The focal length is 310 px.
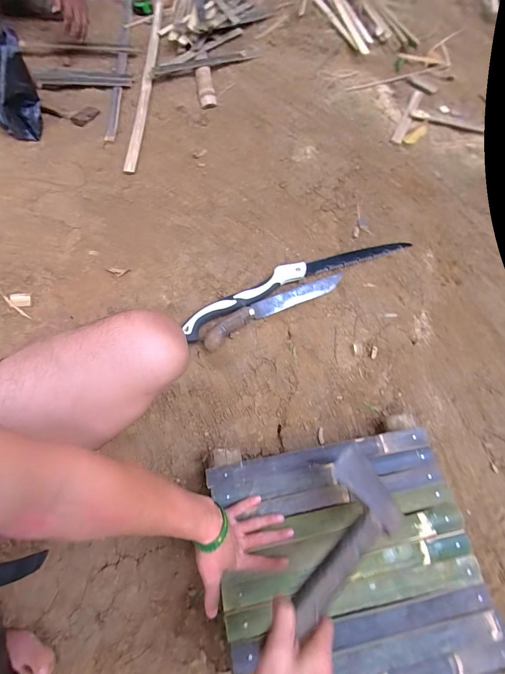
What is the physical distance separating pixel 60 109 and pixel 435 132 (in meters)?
1.14

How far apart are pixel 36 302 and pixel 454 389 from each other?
977 mm

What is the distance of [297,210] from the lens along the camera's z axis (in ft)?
2.65

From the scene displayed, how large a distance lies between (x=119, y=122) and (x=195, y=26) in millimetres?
443

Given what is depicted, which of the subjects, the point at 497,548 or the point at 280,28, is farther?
the point at 280,28

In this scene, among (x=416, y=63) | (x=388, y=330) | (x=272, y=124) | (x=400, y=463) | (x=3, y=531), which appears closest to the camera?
(x=3, y=531)

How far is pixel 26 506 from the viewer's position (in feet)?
0.79

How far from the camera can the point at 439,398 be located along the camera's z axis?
0.67 meters

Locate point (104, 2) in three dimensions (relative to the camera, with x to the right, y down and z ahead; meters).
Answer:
(-0.539, -1.219, 1.132)

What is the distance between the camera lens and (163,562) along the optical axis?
559mm

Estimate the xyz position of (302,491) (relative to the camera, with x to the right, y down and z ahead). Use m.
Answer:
(0.085, 0.264, 0.532)

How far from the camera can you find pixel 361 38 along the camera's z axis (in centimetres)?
111.6

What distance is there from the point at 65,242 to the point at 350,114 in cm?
92.1

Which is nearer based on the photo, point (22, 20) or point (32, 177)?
point (32, 177)

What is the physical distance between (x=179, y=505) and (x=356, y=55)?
1.47 meters

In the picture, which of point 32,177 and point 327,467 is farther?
point 32,177

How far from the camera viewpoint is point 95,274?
759mm

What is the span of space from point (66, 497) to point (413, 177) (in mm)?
1018

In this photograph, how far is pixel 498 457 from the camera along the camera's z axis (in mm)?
638

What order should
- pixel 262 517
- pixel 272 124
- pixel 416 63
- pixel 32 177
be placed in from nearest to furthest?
pixel 262 517 → pixel 32 177 → pixel 272 124 → pixel 416 63

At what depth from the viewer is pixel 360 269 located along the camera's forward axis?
75.1 centimetres

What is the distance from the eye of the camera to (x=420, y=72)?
1.05 meters

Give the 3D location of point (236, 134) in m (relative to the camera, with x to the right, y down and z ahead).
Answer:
(-0.047, -0.601, 0.921)
